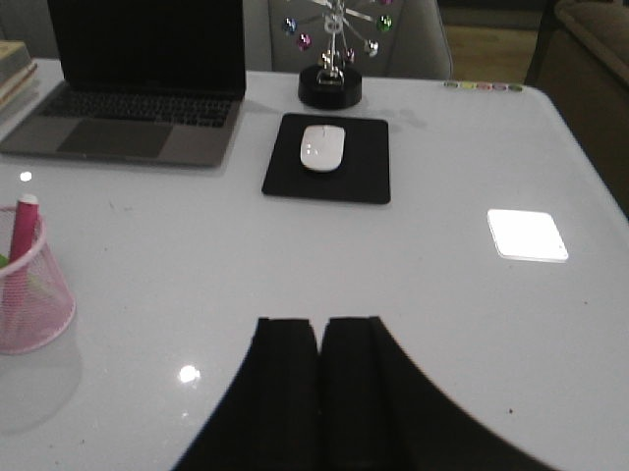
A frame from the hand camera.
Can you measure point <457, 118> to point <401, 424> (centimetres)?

That's roughly 76.1 cm.

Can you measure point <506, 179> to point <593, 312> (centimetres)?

That's roughly 22.7 cm.

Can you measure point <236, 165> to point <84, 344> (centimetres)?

That's roughly 30.9 cm.

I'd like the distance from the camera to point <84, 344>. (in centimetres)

The depth is 44.2 cm.

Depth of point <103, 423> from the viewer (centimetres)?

Point <103, 423> sits about 38.7 cm away.

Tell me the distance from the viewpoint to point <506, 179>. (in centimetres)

Its depth is about 65.7 cm.

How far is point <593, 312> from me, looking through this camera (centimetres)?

Maybe 48.6 cm.

